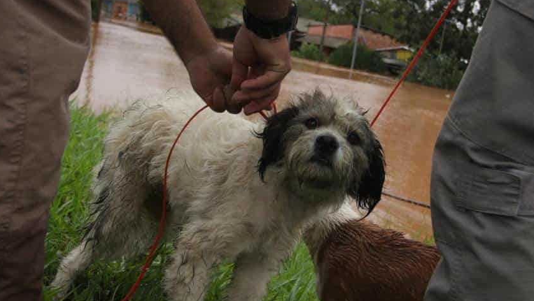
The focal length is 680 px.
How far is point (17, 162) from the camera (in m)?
0.791
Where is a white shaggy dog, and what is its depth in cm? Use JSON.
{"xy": [225, 198], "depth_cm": 125.4}
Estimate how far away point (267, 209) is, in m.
1.239
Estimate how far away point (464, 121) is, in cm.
81.9
